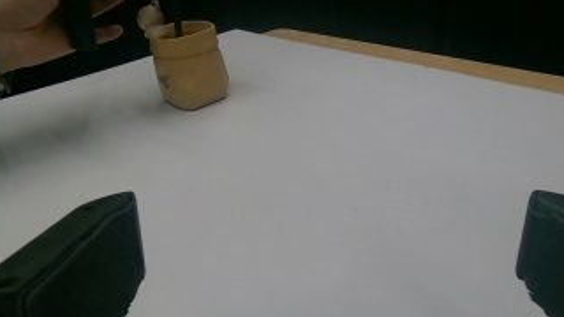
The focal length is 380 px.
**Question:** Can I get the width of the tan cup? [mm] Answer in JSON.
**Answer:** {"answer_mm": 69}

